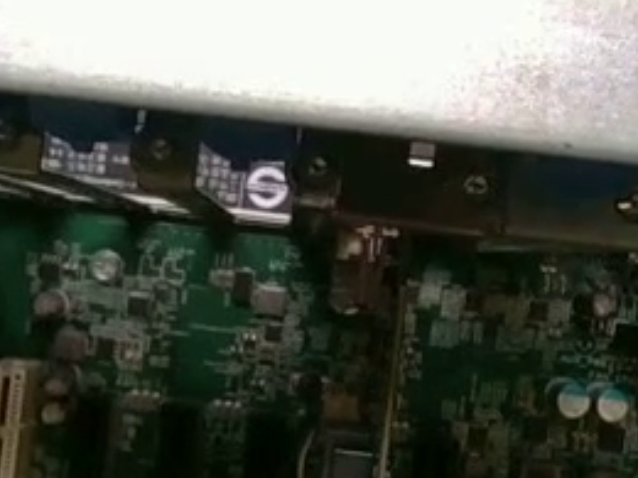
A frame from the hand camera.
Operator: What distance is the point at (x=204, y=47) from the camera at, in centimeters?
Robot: 8.3
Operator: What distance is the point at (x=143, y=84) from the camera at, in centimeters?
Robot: 8.4
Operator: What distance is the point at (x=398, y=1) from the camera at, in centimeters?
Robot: 8.4
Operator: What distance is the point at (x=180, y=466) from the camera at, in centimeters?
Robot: 23.1
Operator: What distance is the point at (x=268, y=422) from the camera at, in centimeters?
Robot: 23.2
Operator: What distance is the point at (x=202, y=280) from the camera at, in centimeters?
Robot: 23.3
